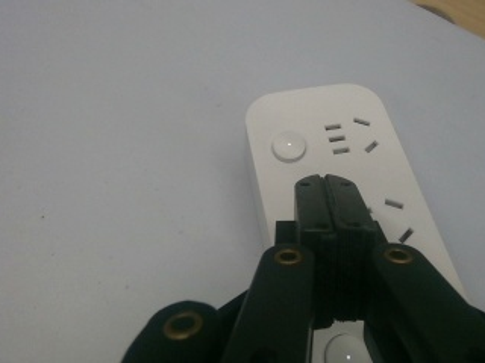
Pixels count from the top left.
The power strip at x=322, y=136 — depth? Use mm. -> 146
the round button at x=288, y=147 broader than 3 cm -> No
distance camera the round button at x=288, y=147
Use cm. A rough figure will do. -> 14
